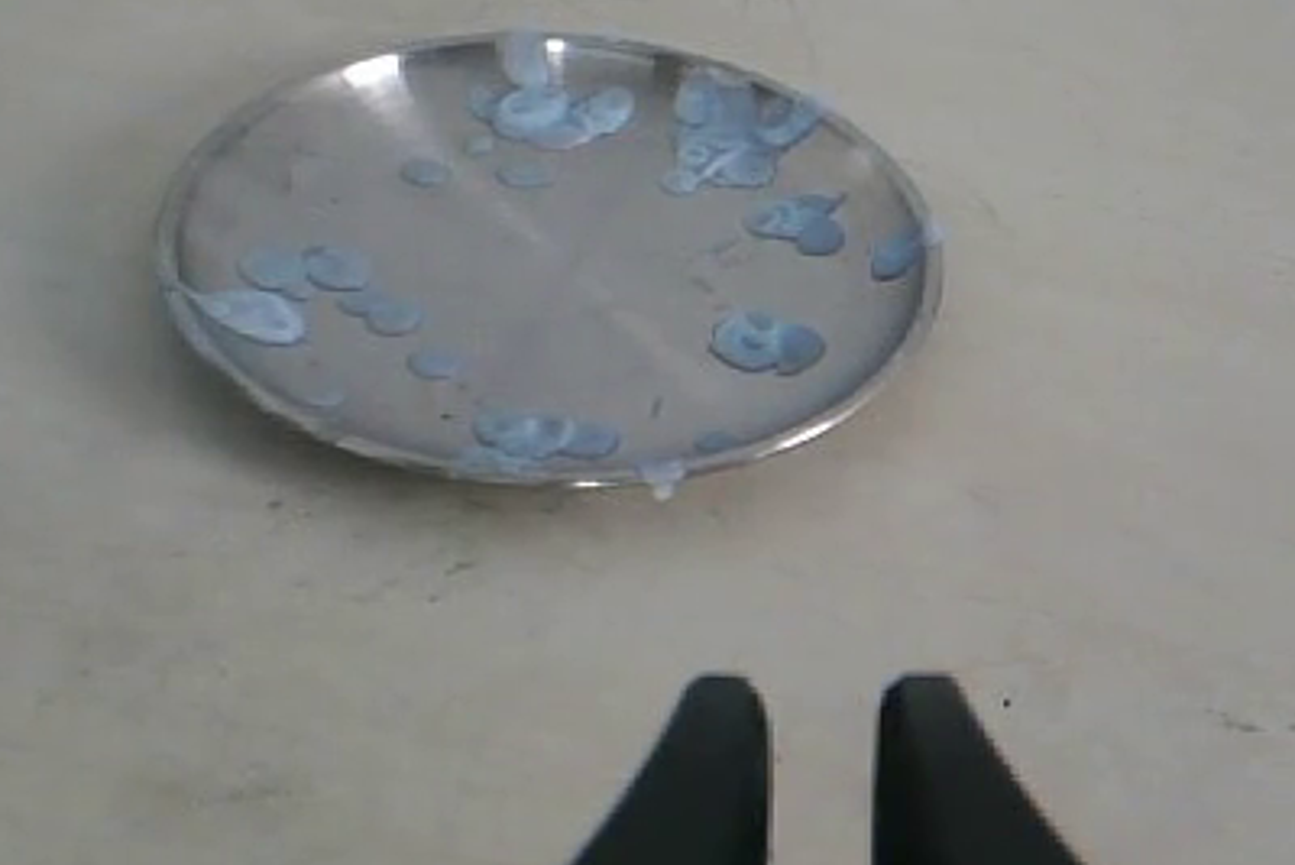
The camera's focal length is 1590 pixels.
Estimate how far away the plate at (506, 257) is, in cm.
41.0
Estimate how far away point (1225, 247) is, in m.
0.491
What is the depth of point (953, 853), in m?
0.090
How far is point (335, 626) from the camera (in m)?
0.331
